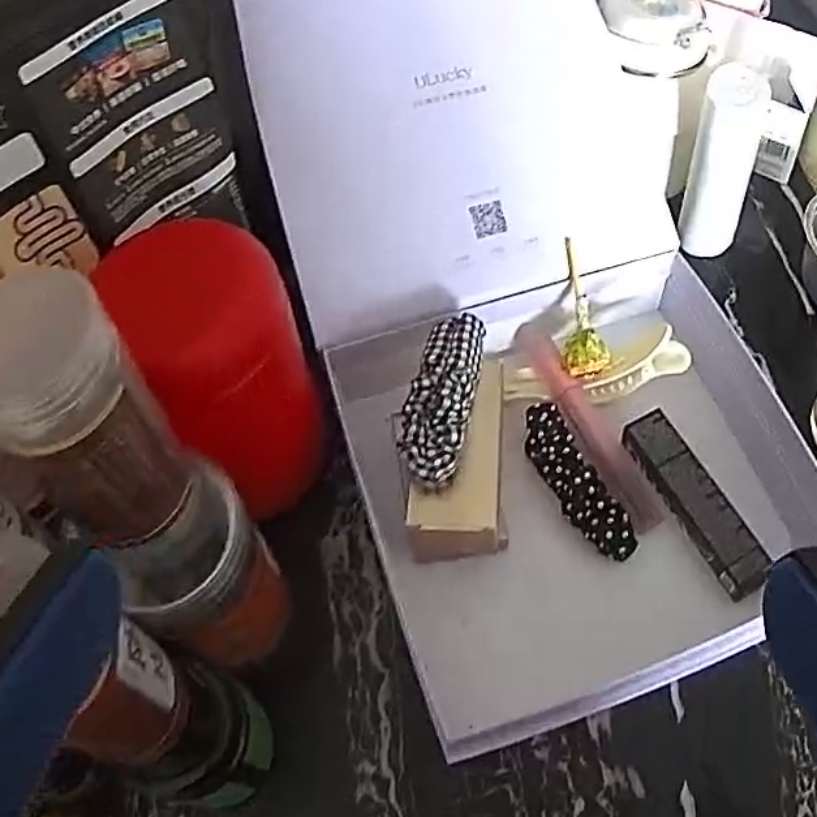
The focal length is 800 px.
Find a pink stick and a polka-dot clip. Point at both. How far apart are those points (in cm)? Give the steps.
Pink stick: at (589, 421), depth ≈ 44.0 cm
Polka-dot clip: at (579, 486), depth ≈ 41.2 cm
Difference in the image plane ≈ 3.3 cm
Depth difference = 44.0 - 41.2 = 2.8 cm
Total distance = sqrt(difference in the image plane^2 + depth difference^2) = sqrt(3.3^2 + 2.8^2) = 4.3 cm
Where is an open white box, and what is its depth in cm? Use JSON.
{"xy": [622, 649], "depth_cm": 37.8}
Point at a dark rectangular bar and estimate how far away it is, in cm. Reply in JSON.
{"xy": [700, 508], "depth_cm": 40.5}
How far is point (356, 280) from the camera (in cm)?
44.3
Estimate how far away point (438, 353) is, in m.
0.405
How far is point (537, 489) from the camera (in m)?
0.437
